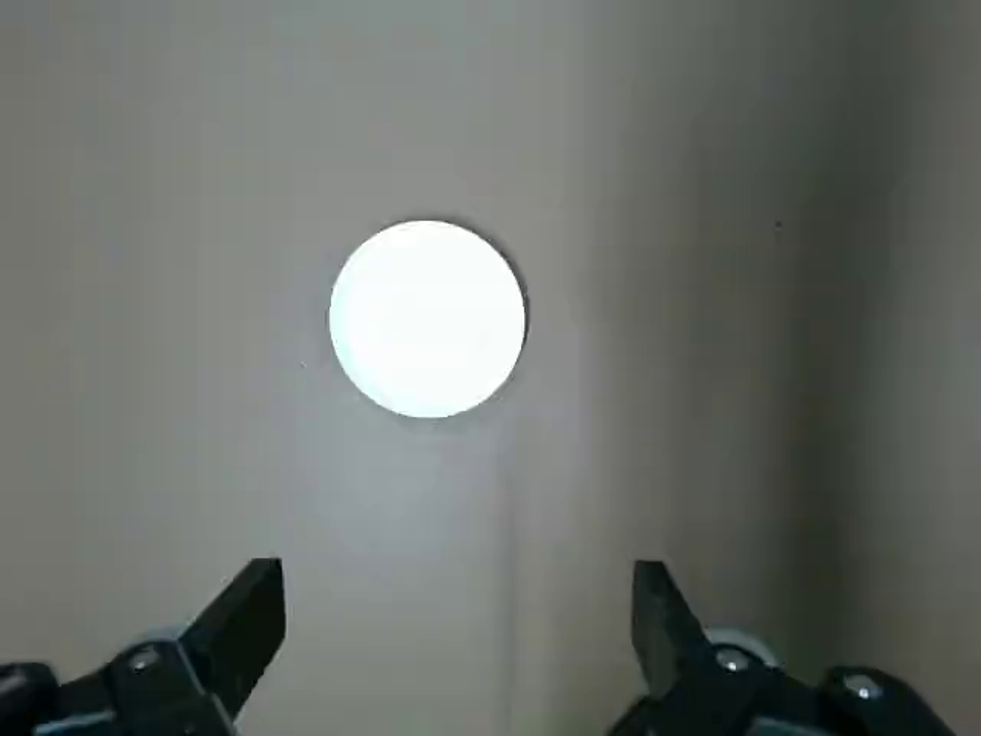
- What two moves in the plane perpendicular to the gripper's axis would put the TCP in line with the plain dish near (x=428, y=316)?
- 6.1 centimetres left, 5.5 centimetres up
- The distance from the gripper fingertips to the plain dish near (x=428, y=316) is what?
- 43.6 centimetres
